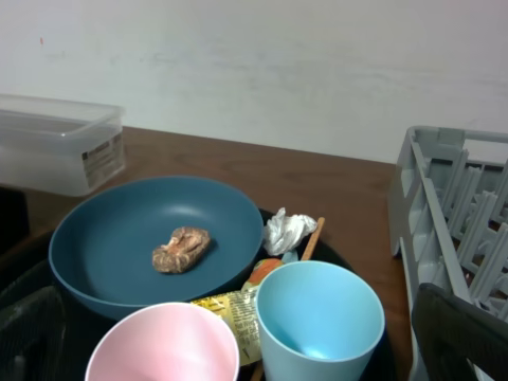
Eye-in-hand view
(1) If the pink cup is the target, is a leftward correction in the camera view the wrong move? Answer in JSON.
Solution: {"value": "no"}
(2) Which of the gripper's sides, left or right, faces the pink cup from the wrist camera's view? Answer in JSON.
Solution: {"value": "left"}
(3) Where would the blue plate seen at (108, 234) land, bottom or top, once the image is given a quarter-turn clockwise? Answer in JSON.
Solution: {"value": "top"}
